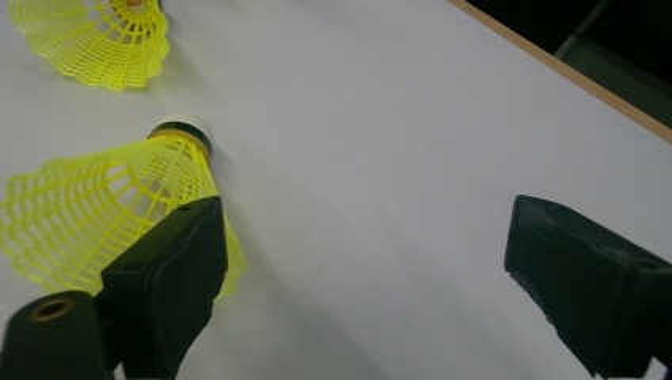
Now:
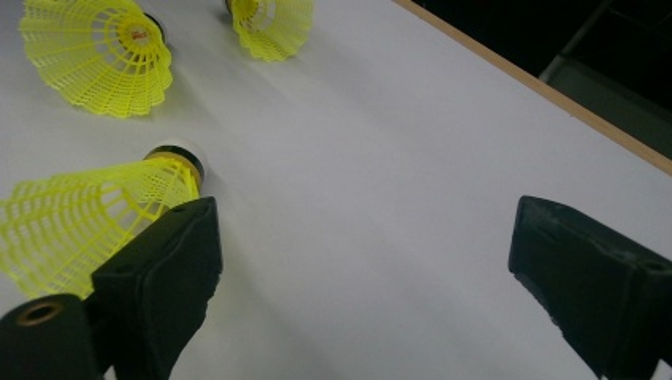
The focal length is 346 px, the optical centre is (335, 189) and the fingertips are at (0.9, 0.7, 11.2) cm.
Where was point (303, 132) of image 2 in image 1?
[308, 106]
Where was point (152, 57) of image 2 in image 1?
[149, 26]
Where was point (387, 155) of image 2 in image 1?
[397, 134]
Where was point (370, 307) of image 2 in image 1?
[381, 293]
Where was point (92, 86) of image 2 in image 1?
[85, 56]
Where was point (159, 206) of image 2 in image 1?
[170, 186]
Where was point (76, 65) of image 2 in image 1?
[67, 33]
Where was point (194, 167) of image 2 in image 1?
[201, 143]
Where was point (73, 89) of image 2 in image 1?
[64, 59]
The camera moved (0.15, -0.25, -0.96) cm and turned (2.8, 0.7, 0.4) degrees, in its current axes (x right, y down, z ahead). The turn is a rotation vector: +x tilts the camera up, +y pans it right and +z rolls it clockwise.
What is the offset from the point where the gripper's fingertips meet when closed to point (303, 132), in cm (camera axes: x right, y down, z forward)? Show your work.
Same point in image 1: (308, 106)
Lens distortion: small
With the camera's turn undone = (308, 106) rotated by (-2.8, -0.7, -0.4) degrees = (304, 124)
Parallax in y = 124 - 132 = -8 px, too small to triangulate
Estimated depth ≈ 22.1 cm
Right of the camera = (x - centre x) * depth / focal length = (303 - 335) * 22.1 / 346 = -2.0 cm
Down from the camera = (y - centre y) * depth / focal length = (132 - 189) * 22.1 / 346 = -3.6 cm
Offset = (right, down, depth) - fingertips = (-2.0, -3.6, 22.1) - (0.9, 0.7, 11.2) = (-2.9, -4.3, 10.9) cm
Would the fingertips close on that exact spot? no
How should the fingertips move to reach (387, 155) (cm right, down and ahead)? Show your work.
Same point in image 1: (397, 134)
Lens distortion: small
With the camera's turn undone = (397, 134) rotated by (-2.8, -0.7, -0.4) degrees = (392, 151)
Parallax in x = 392 - 387 = 5 px, too small to triangulate
Estimated depth ≈ 22.8 cm
Right of the camera = (x - centre x) * depth / focal length = (387 - 335) * 22.8 / 346 = 3.4 cm
Down from the camera = (y - centre y) * depth / focal length = (155 - 189) * 22.8 / 346 = -2.2 cm
Offset = (right, down, depth) - fingertips = (3.4, -2.2, 22.8) - (0.9, 0.7, 11.2) = (2.5, -2.9, 11.6) cm
Would the fingertips close on that exact spot? no
